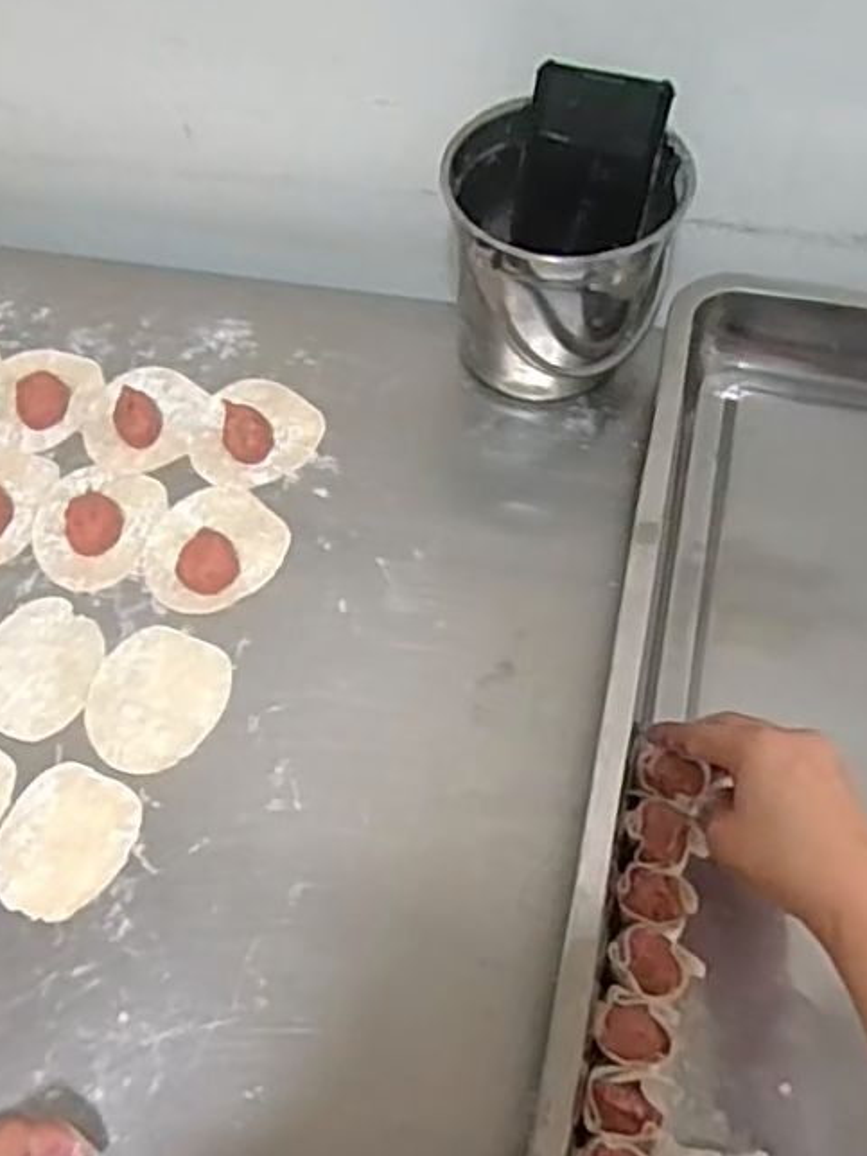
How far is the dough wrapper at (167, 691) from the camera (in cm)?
57.9
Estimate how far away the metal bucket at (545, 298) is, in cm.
63.6
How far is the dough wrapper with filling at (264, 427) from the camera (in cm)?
66.1
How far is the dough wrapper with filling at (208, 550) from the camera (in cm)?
62.1
